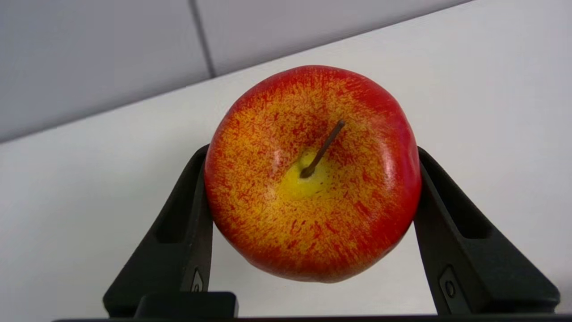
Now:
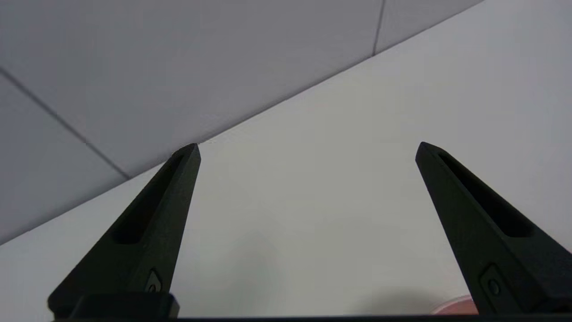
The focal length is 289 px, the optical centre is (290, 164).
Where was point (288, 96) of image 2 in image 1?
[404, 15]
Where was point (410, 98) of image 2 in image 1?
[556, 48]
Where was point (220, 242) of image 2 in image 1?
hidden
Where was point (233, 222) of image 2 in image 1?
hidden
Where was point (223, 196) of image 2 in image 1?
hidden
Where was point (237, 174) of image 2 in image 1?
hidden
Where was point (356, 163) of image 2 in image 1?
[495, 117]
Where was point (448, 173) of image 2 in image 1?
on the gripper
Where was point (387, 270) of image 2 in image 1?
[541, 254]
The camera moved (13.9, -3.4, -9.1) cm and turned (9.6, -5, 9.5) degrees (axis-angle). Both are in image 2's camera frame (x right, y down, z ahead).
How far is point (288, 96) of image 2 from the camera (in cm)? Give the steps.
In image 1: (404, 15)
Lens distortion: small
Corrected for the turn = (404, 15) rotated by (-9.6, 5, -9.5) degrees = (403, 50)
Shift in x = 403 − 288 = 115 px
Pixels from centre = 403 − 290 = 113 px
Depth = (focal length × move right − pixels from centre × move ahead) ÷ shift = (289 × 13.9 − 113 × (-9.1)) ÷ 115 = (4017.1 − (-1028.3)) ÷ 115 = 5045.4 ÷ 115 = 43.9 cm
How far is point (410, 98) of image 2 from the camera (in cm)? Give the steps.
In image 1: (556, 48)
Lens distortion: small
Corrected for the turn = (556, 48) rotated by (-9.6, 5, -9.5) degrees = (566, 50)
Shift in x = 566 − 410 = 156 px
Pixels from centre = 566 − 290 = 276 px
Depth = (focal length × move right − pixels from centre × move ahead) ÷ shift = (289 × 13.9 − 276 × (-9.1)) ÷ 156 = (4017.1 − (-2511.6)) ÷ 156 = 6528.7 ÷ 156 = 41.9 cm
